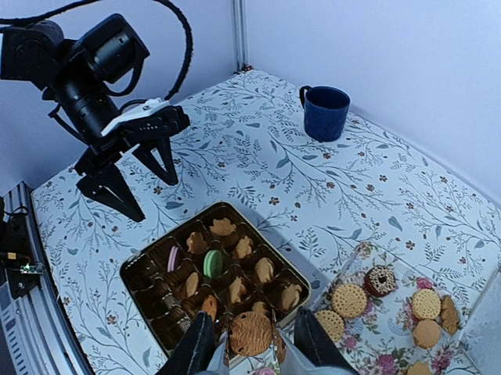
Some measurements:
Query: If I add a logo on one half, which half keeps it off the golden flower cookie located at (333, 323), right or left? Answer in JSON.
Result: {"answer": "left"}
Query: If a tool sits on the right side of the ridged yellow-brown cookie located at (348, 297) in the camera's view and pushes it sideways, will the ridged yellow-brown cookie located at (348, 297) move away from the gripper? Answer in JSON.
Result: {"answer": "no"}
